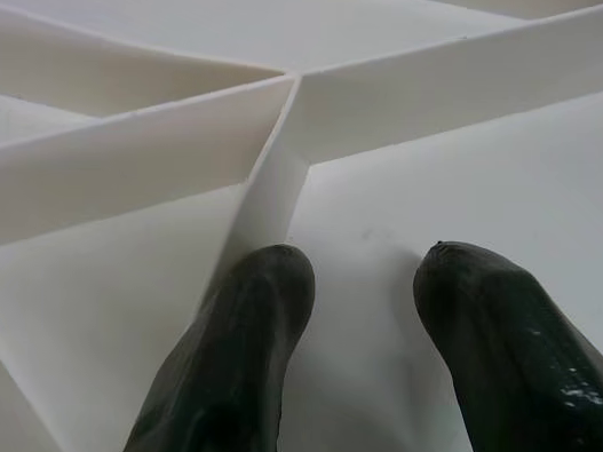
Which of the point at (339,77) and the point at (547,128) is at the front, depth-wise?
the point at (339,77)

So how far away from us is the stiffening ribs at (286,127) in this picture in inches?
~4.6in

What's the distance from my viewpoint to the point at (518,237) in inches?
~4.7in

